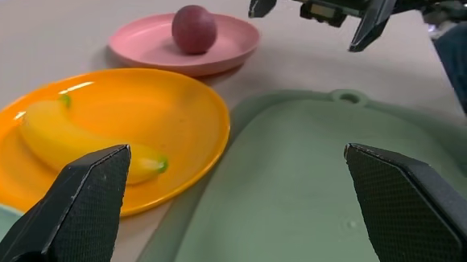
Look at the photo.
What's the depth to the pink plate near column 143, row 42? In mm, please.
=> 453 millimeters
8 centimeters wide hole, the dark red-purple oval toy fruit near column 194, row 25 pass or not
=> yes
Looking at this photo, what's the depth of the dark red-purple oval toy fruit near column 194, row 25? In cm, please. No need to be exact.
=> 40 centimeters
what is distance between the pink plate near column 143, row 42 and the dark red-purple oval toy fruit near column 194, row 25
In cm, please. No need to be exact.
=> 9 centimeters
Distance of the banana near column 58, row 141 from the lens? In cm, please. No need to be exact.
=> 24 centimeters
